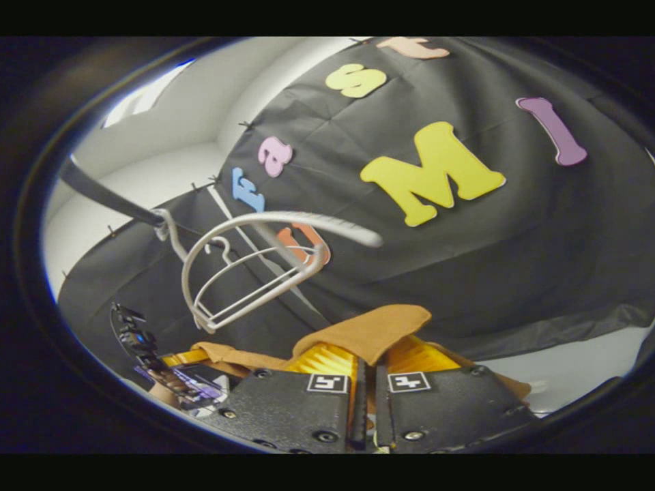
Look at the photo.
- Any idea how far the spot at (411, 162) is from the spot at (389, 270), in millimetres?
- Close to 506 millimetres.
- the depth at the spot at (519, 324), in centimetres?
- Around 55.1 centimetres.
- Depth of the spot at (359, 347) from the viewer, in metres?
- Roughly 0.098 metres from the viewpoint.
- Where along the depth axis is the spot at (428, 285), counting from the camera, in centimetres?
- It's 76.3 centimetres away.
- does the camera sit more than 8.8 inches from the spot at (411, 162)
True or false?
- true
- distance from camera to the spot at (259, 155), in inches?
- I'd estimate 33.1 inches.
